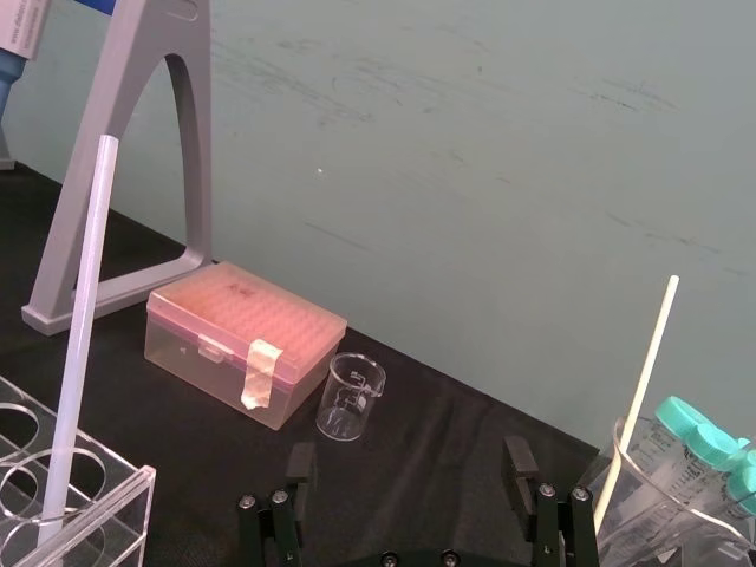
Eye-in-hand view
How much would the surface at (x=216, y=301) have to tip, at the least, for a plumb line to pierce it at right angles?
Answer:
approx. 5 deg
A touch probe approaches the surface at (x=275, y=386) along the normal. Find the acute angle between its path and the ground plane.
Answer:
approx. 1 deg
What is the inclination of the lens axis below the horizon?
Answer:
approx. 24 deg
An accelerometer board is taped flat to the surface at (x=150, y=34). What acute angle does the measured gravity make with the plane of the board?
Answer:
approx. 0 deg
